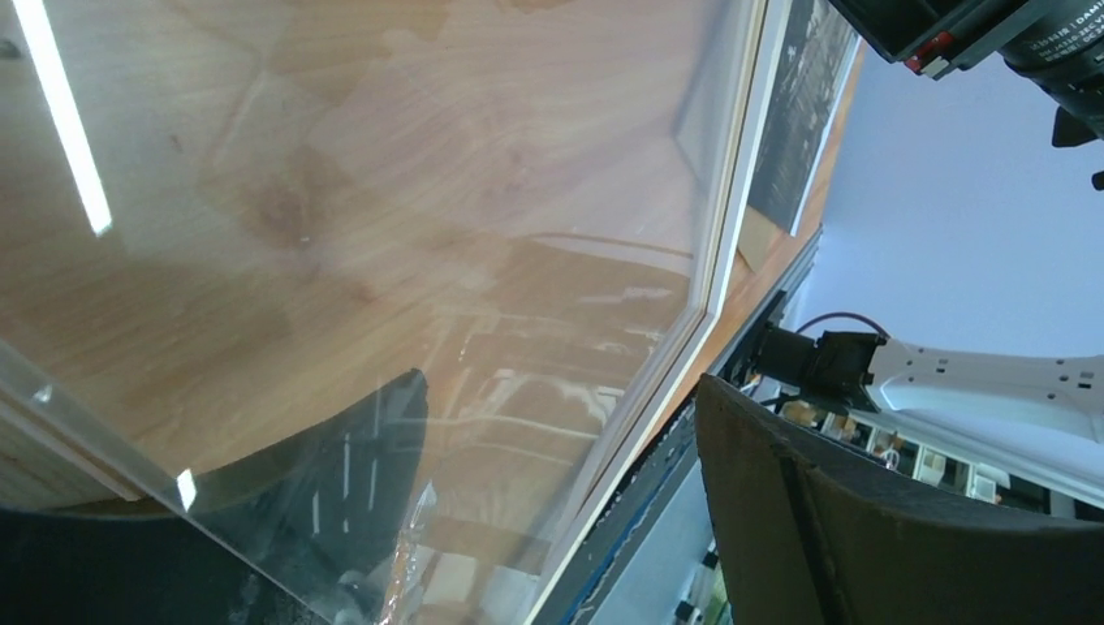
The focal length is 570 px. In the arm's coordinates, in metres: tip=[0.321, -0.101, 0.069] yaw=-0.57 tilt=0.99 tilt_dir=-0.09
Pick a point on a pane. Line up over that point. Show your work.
Pane: pixel (350, 289)
Where the gripper would land: (393, 311)
Error right in the image ~ -0.014 m
Error up in the image ~ 0.014 m
Image right, in the arm's axes = (cos(yaw), sin(yaw)) = (cos(-0.57), sin(-0.57)) = (0.842, -0.540)
Image up, in the arm's axes = (-sin(yaw), cos(yaw)) = (0.540, 0.842)
Move = error right * image right + error up * image up = -0.014 * (0.842, -0.540) + 0.014 * (0.540, 0.842) = (-0.004, 0.019) m
New position = tip + move = (0.321, -0.101) + (-0.004, 0.019) = (0.317, -0.082) m
Distance to move = sqrt((-0.004)**2 + 0.019**2) = 0.019 m
Lined up before the move (within 0.02 m)? 0.019 < 0.02, so yes
